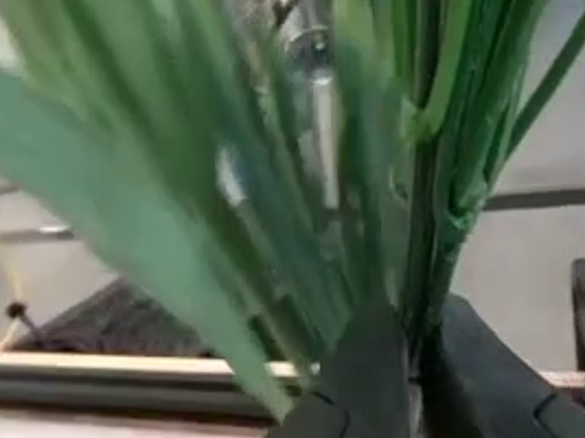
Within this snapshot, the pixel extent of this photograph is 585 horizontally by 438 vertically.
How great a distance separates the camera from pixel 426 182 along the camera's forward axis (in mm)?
94

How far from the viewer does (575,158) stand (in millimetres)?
1833

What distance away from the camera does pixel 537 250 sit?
5.243 feet

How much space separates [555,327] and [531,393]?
1435mm

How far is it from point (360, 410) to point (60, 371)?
405mm

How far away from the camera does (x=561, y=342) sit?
53.60 inches

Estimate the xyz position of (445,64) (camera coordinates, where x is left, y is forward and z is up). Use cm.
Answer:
(-1.9, 8.7, 1.9)

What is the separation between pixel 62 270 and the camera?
2195 millimetres

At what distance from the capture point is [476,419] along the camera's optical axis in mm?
69

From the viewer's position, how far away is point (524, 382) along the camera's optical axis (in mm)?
75

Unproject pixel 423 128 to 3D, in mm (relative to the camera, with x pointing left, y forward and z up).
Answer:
(-17, 92, 12)

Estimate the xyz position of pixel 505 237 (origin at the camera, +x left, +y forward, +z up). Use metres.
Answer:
(-0.513, 1.668, -0.045)

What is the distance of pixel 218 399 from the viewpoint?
38.2 cm

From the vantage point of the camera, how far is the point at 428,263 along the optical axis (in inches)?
3.85
